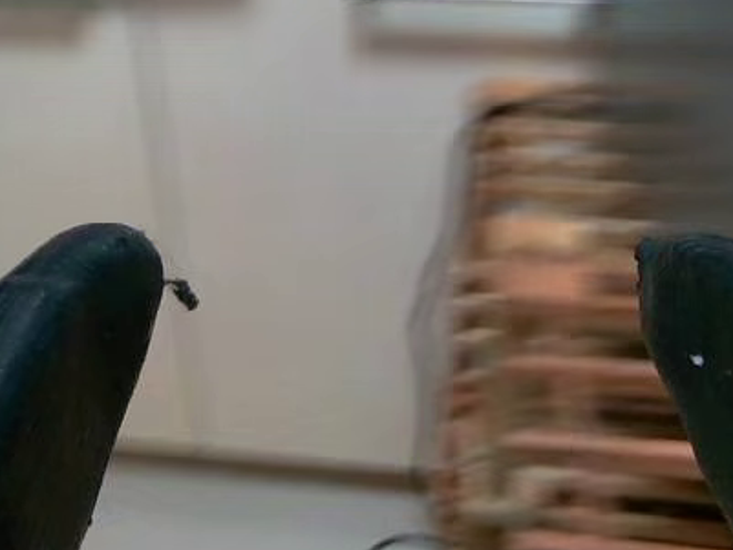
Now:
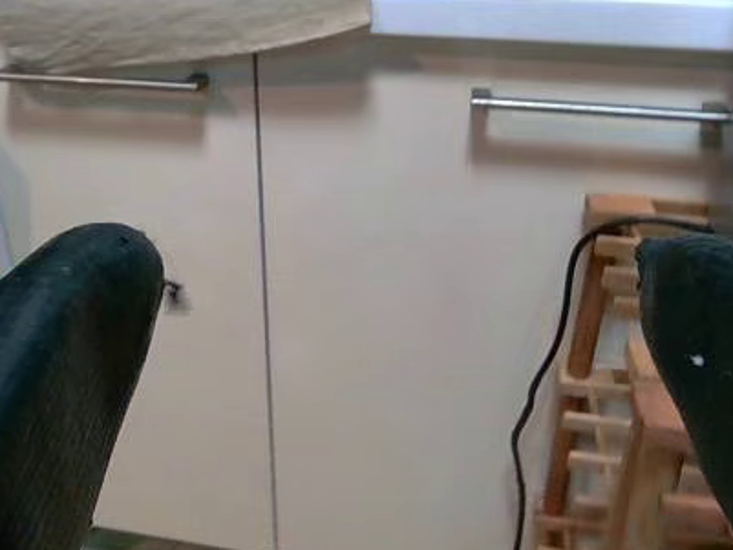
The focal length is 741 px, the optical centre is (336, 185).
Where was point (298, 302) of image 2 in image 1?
[200, 202]
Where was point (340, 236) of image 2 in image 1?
[236, 133]
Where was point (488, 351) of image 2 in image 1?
[389, 239]
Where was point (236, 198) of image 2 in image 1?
[127, 99]
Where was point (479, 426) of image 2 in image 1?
[385, 311]
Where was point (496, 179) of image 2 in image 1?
[387, 69]
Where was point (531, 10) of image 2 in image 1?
out of view
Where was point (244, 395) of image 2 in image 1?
hidden
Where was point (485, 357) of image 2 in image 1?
[386, 245]
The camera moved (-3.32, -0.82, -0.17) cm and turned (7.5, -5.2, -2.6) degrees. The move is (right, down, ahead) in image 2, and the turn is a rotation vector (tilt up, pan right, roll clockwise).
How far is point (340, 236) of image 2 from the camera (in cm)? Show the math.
In image 1: (236, 133)
Lens distortion: small
Corrected for the turn = (236, 133) rotated by (-7.5, 5.2, 2.6) degrees = (304, 227)
Disparity in x = 304 − 340 = -36 px
Pixels from centre = 304 − 336 = -32 px
Depth = (focal length × move right − pixels from centre × move ahead) / disparity = (741 × (-3.32) − (-32) × (-0.17)) / (-36) = (-2460.12 − 5.44) / (-36) = -2465.56 / (-36) = 68.5 cm
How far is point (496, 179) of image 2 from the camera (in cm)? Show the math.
In image 1: (387, 69)
Lens distortion: small
Corrected for the turn = (387, 69) rotated by (-7.5, 5.2, 2.6) degrees = (457, 170)
Disparity in x = 457 − 496 = -39 px
Pixels from centre = 457 − 336 = 121 px
Depth = (focal length × move right − pixels from centre × move ahead) / disparity = (741 × (-3.32) − 121 × (-0.17)) / (-39) = (-2460.12 − (-20.57)) / (-39) = -2439.55 / (-39) = 62.6 cm
